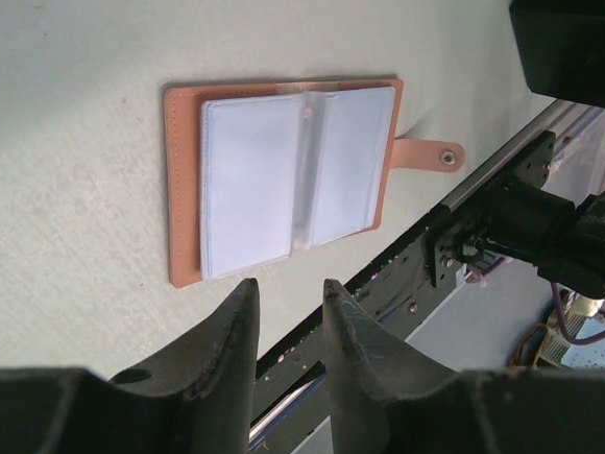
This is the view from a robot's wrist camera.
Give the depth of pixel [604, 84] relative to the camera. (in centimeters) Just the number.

33.2

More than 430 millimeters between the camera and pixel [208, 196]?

No.

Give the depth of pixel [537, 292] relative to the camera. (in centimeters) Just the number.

71.6

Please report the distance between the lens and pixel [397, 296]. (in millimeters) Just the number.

404

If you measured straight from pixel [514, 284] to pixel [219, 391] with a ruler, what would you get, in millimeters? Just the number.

630

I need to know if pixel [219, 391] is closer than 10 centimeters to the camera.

Yes.

